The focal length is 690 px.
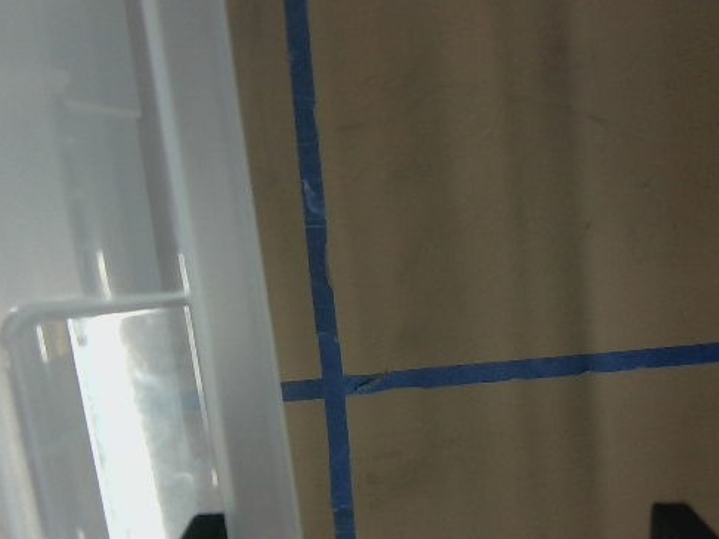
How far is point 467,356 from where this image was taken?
32.3cm

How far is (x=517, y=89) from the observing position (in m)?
0.303

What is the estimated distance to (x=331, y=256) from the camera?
12.44 inches

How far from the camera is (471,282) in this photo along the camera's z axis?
31.7 cm

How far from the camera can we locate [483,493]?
33.4 cm

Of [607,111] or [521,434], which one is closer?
[607,111]

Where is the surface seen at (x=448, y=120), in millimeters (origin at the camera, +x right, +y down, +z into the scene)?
(40, -67, 306)

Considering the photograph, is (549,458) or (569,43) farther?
(549,458)

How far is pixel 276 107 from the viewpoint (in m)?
0.305

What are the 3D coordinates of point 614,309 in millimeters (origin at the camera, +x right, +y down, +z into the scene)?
(120, 19, 319)

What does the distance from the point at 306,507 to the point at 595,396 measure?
15.0 cm

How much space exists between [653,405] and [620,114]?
5.49 inches

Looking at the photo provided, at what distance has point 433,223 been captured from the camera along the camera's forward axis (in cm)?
31.3

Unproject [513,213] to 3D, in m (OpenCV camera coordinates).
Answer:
(0.070, -0.026, 0.312)

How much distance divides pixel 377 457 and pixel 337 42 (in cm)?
19.3

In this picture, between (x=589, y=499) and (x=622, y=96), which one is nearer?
(x=622, y=96)

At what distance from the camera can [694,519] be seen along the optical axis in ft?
0.440

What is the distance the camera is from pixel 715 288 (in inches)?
12.48

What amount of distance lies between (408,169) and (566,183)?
0.072 metres

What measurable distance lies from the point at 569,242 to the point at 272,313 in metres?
0.141

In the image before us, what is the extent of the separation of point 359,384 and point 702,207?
0.179m
